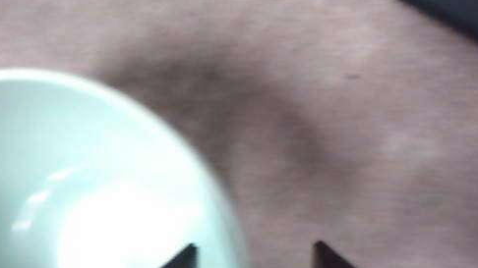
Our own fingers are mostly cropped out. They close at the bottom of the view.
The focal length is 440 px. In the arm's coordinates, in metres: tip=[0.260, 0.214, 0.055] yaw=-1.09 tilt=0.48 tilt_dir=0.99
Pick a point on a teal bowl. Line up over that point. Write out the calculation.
Teal bowl: pixel (70, 192)
Where the gripper would land: (277, 241)
Gap right in the image ≈ -0.071 m
Gap up in the image ≈ 0.016 m
Image right, in the arm's axes = (cos(yaw), sin(yaw)) = (cos(-1.09), sin(-1.09)) = (0.462, -0.887)
Image up, in the arm's axes = (-sin(yaw), cos(yaw)) = (0.887, 0.462)
Move = gap right * image right + gap up * image up = -0.071 * (0.462, -0.887) + 0.016 * (0.887, 0.462) = (-0.019, 0.070) m
Goal = tip + move = (0.260, 0.214) + (-0.019, 0.070) = (0.241, 0.284) m
Length of the move = sqrt((-0.019)^2 + 0.070^2) = 0.073 m
Lined up before the move (within 0.02 m)? 0.073 >= 0.02, so no
